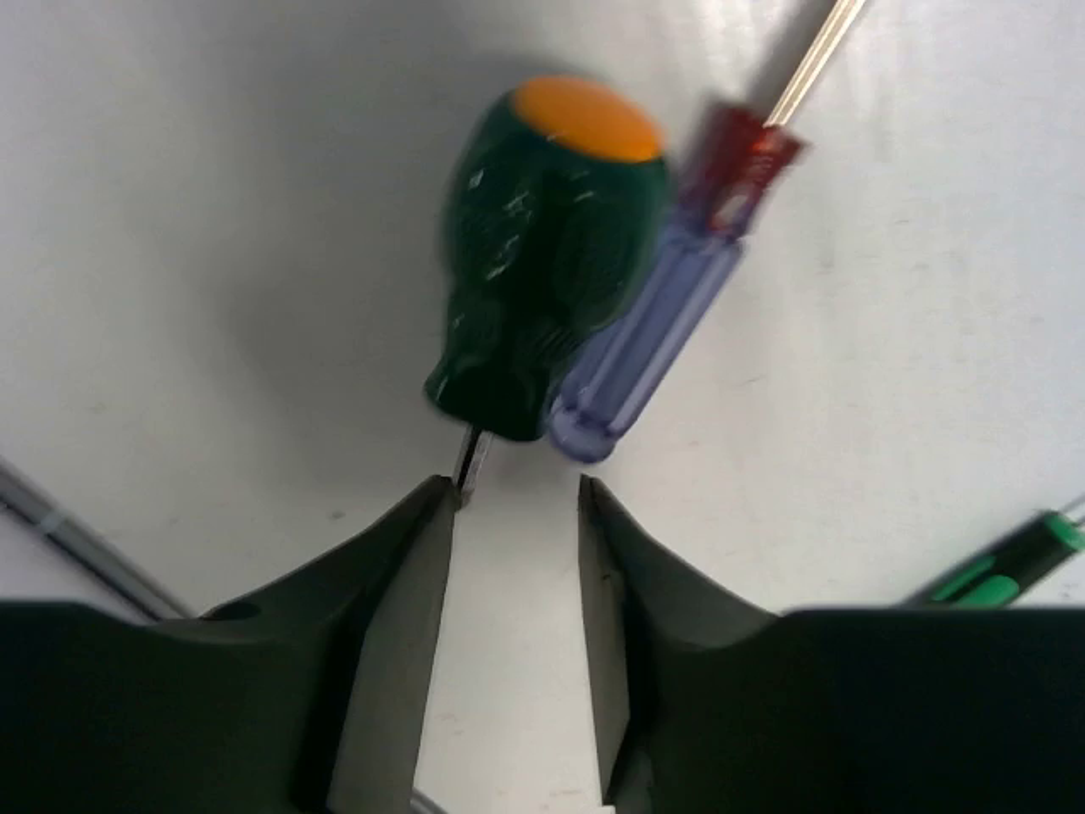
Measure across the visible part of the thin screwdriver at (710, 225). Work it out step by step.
Physical span ≈ 1.5 cm
Opposite edges: (674, 205), (741, 242)
Span in pixels = √((741 - 674)² + (242 - 205)²) = 77 px
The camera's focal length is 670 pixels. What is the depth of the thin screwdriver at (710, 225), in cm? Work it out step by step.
Distance from the camera = focal length × physical span / span in pixels = 670 × 1.5 / 77 = 13.1 cm
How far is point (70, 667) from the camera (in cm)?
3.3
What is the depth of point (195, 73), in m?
0.107
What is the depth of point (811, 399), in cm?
14.9
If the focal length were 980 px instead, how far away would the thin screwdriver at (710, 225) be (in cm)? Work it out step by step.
Distance from the camera = focal length × physical span / span in pixels = 980 × 1.5 / 77 = 19.1 cm
